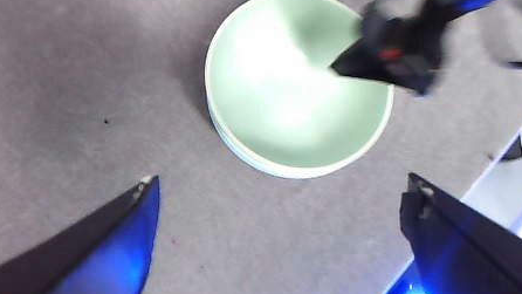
Quick one: fingertip distance to the top green bowl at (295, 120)? Measure in inches. Round it. Return JSON. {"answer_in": 13}
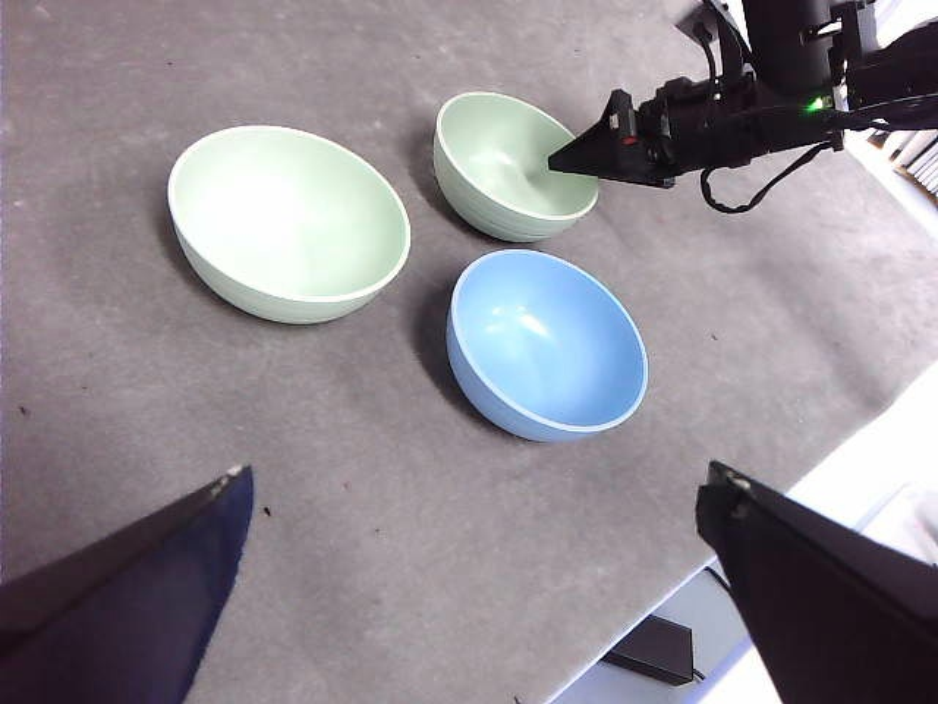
Quick one: fingertip distance to the blue bowl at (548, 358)? Measure in inches. Round it. Return JSON. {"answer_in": 13}
